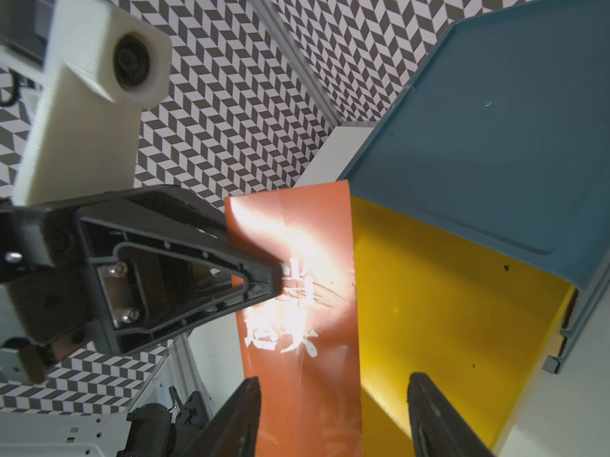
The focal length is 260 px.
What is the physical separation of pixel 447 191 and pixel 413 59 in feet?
1.28

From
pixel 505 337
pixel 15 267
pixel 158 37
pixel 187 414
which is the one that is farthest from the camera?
pixel 187 414

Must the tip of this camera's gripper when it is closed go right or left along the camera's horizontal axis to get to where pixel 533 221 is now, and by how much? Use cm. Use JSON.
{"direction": "right", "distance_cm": 11.5}

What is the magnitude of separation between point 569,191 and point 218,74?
659 mm

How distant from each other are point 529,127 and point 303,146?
65.6 centimetres

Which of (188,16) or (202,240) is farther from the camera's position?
(188,16)

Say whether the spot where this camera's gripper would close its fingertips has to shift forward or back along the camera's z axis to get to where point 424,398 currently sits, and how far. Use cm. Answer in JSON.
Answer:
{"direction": "back", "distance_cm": 1.8}

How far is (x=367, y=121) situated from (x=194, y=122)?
1.401ft

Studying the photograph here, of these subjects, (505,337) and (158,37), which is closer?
(158,37)

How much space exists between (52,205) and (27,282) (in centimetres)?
2.9

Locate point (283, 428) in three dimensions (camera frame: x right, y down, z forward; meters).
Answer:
(-0.011, 0.096, 0.129)

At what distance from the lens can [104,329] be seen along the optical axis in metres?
0.12

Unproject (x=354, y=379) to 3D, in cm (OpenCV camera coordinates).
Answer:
(2.3, 6.6, 11.8)

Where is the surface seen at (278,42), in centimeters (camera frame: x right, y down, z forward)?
(-6.5, -42.8, 64.7)

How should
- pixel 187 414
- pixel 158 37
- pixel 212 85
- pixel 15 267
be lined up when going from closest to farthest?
pixel 15 267
pixel 158 37
pixel 187 414
pixel 212 85

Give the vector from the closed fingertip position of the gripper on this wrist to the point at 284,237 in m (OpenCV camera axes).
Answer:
(-0.016, -0.049, 0.026)

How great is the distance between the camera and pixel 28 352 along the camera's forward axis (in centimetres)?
10.5

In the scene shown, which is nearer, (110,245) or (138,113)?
(110,245)

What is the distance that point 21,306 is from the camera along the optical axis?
9.7cm

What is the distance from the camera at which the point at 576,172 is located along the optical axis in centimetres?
13.3

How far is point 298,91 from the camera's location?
71.7 centimetres

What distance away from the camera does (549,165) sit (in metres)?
0.14

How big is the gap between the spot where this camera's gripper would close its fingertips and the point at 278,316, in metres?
0.04

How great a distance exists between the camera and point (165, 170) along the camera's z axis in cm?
60.1

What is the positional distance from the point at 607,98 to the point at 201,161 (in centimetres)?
65.8

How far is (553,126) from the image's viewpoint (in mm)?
152

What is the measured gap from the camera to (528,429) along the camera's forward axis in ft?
0.80
